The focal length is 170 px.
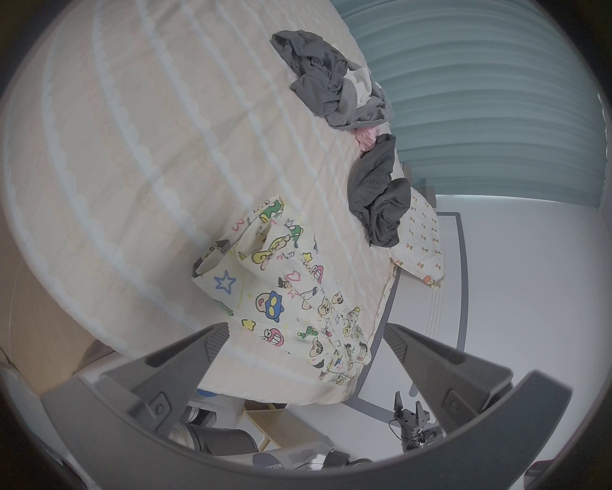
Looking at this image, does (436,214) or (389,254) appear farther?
(436,214)

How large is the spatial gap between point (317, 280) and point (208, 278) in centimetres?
20.3

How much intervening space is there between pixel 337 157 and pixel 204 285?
1.281ft

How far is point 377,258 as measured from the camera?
0.63 meters

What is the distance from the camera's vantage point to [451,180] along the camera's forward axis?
1.17 metres

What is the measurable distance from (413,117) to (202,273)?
1.58 m

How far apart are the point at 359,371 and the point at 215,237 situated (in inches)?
31.52

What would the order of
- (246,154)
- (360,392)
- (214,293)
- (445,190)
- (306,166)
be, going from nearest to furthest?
(214,293)
(246,154)
(306,166)
(360,392)
(445,190)

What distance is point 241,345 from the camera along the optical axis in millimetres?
211

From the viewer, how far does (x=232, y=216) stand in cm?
19.6

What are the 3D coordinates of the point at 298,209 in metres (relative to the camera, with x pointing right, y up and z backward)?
(-0.012, 0.060, -0.278)

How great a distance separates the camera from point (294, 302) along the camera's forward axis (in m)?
0.27

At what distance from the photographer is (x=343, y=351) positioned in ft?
1.28

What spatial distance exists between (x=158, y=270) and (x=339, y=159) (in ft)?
1.39

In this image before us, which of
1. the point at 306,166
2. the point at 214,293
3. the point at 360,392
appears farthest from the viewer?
the point at 360,392

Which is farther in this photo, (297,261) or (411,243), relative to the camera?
(411,243)

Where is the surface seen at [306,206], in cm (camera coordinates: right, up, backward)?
(0.1, 7.0, -29.3)

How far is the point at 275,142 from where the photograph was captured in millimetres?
235

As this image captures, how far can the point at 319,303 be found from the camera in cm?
30.4

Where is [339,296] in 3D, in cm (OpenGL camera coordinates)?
(8.3, -12.4, -39.2)

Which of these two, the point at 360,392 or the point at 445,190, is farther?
the point at 445,190

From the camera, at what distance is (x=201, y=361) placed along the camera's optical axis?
0.205 feet

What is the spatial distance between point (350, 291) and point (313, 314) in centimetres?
18.4
